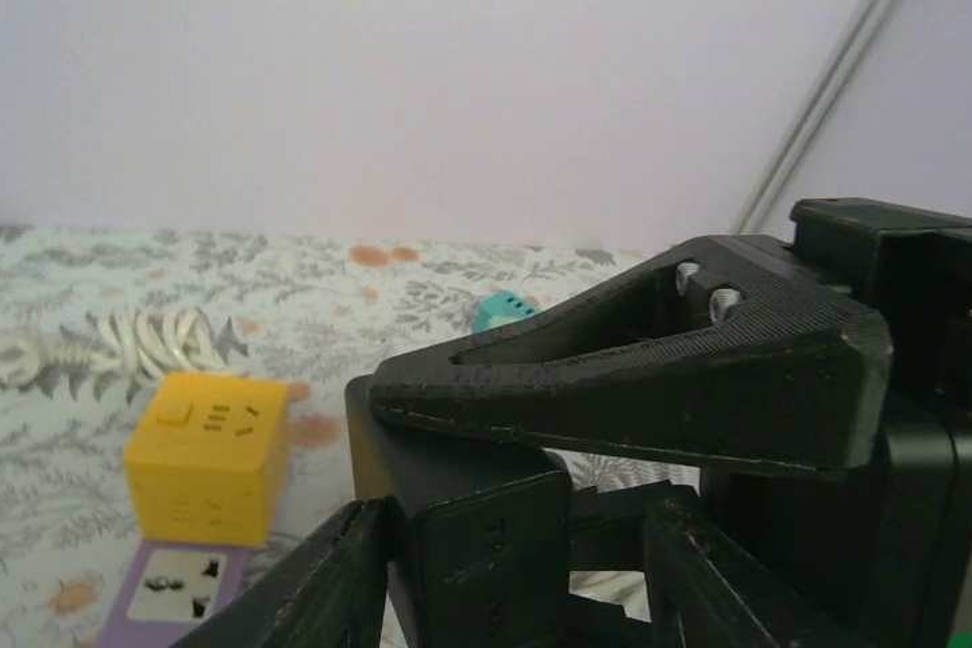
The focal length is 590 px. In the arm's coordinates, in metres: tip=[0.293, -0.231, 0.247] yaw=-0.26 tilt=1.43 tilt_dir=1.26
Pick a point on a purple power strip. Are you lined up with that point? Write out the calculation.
Purple power strip: pixel (181, 581)
Going straight down, the gripper lands at: (515, 533)
Error right in the image ≈ -0.096 m
Error up in the image ≈ 0.097 m (measured parallel to the ground, though from here the point appears below the landing spot)
Image right, in the arm's axes = (cos(yaw), sin(yaw)) = (cos(-0.26), sin(-0.26)) = (0.966, -0.257)
Image up, in the arm's axes = (-sin(yaw), cos(yaw)) = (0.257, 0.966)
Move = error right × image right + error up × image up = -0.096 × (0.966, -0.257) + 0.097 × (0.257, 0.966) = (-0.068, 0.118) m
Goal = tip + move = (0.293, -0.231) + (-0.068, 0.118) = (0.225, -0.113) m
Length of the move = √((-0.068)² + 0.118²) = 0.136 m
Lined up (within 0.02 m)? 0.136 ≥ 0.02, so no
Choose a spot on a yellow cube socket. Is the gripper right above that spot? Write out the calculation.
Yellow cube socket: pixel (209, 446)
Going straight down, the gripper lands at: (515, 533)
Error right in the image ≈ -0.096 m
Error up in the image ≈ 0.125 m
Image right, in the arm's axes = (cos(yaw), sin(yaw)) = (cos(-0.26), sin(-0.26)) = (0.966, -0.257)
Image up, in the arm's axes = (-sin(yaw), cos(yaw)) = (0.257, 0.966)
Move = error right × image right + error up × image up = -0.096 × (0.966, -0.257) + 0.125 × (0.257, 0.966) = (-0.061, 0.145) m
Goal = tip + move = (0.293, -0.231) + (-0.061, 0.145) = (0.232, -0.086) m
Length of the move = √((-0.061)² + 0.145²) = 0.157 m
Lined up (within 0.02 m)? 0.157 ≥ 0.02, so no
